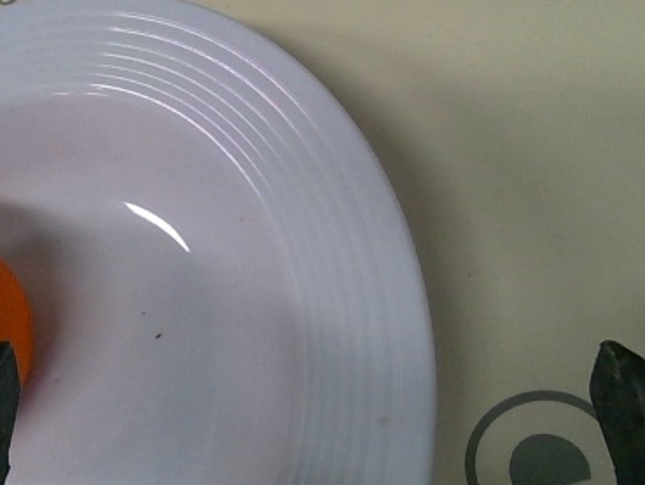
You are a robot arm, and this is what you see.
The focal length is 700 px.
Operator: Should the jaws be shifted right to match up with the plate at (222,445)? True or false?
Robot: false
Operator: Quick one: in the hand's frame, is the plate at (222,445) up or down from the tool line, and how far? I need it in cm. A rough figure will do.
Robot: down: 6 cm
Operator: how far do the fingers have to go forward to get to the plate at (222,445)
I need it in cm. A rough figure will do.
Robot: approximately 4 cm
